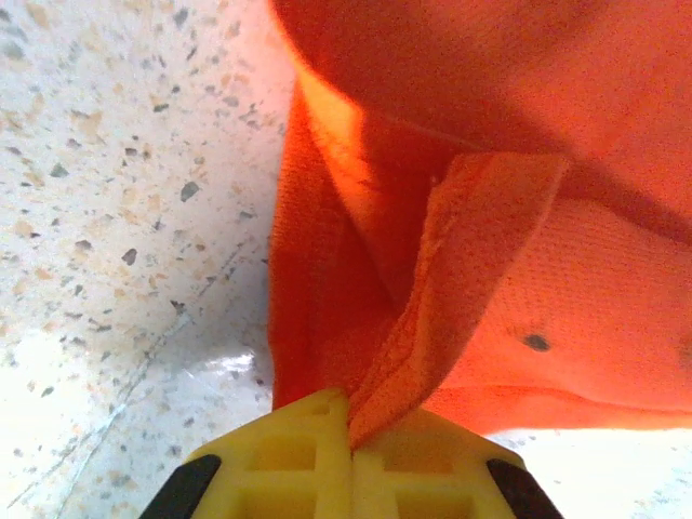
the spot at pixel <282, 120> depth (from camera) - 4 inches.
estimated 3D distance, the spot at pixel <609, 165> to the spot at pixel <282, 120> - 4 inches.
depth of the spot at pixel <609, 165> - 5 inches.
viewer distance to the spot at pixel <454, 343> - 3 inches.
